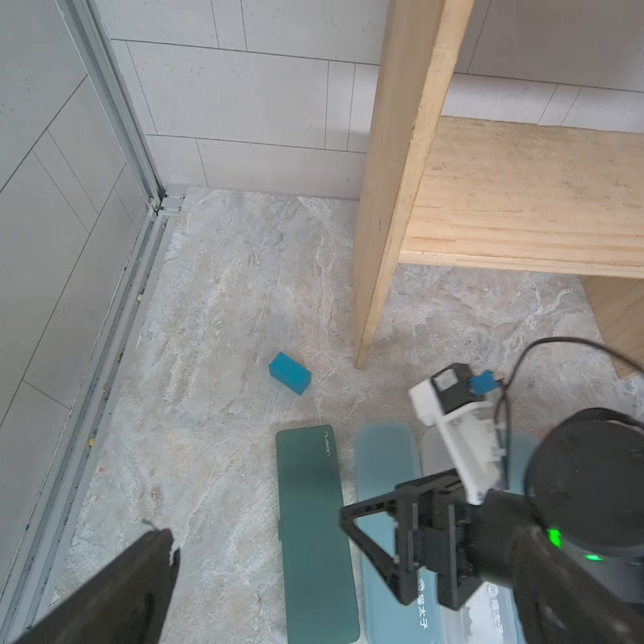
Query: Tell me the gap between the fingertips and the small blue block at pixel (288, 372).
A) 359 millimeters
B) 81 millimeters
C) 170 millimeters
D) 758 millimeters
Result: A) 359 millimeters
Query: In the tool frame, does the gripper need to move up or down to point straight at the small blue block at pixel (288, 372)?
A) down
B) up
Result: A) down
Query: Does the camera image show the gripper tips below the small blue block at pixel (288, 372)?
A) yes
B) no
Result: A) yes
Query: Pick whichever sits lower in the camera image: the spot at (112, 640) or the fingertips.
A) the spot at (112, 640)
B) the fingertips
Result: A) the spot at (112, 640)
